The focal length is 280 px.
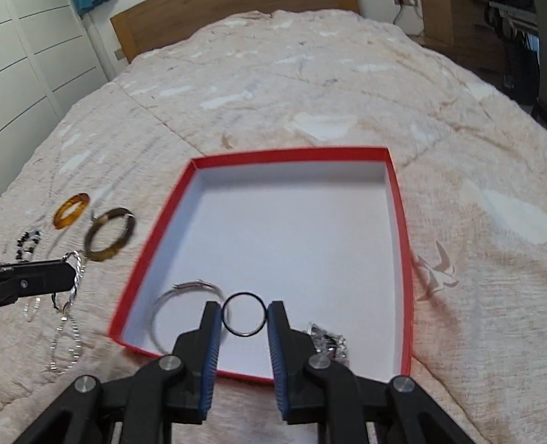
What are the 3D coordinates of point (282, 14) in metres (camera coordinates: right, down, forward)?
(0.076, -1.038, 1.127)

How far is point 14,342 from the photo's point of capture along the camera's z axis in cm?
21.3

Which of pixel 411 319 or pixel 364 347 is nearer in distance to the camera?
pixel 411 319

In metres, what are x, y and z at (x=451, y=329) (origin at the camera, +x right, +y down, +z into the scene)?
(0.118, 0.067, 0.147)

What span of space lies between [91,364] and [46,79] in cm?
175.7

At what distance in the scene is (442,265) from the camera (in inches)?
7.30

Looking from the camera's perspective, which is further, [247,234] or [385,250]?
[247,234]

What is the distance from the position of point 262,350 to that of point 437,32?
1.879m

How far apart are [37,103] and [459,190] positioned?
1.788 metres

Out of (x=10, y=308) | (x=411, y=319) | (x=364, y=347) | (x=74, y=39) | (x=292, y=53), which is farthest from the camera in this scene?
(x=74, y=39)

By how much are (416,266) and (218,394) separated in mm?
166

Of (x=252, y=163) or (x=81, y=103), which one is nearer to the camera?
(x=252, y=163)

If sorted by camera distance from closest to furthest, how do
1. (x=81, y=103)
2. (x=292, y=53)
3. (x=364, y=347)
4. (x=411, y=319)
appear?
1. (x=411, y=319)
2. (x=364, y=347)
3. (x=292, y=53)
4. (x=81, y=103)

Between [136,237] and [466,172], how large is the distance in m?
0.364

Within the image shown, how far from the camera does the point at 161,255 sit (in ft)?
0.788

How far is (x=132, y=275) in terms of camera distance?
0.204 meters

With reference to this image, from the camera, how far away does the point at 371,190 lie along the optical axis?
26.1cm

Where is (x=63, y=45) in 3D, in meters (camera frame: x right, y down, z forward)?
(-1.316, -1.197, 1.174)

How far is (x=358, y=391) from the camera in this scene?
0.063m

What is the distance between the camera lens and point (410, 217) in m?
0.230

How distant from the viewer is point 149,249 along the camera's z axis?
22.6 centimetres

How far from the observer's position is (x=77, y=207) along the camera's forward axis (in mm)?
357

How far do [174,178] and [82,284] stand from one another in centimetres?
17.5
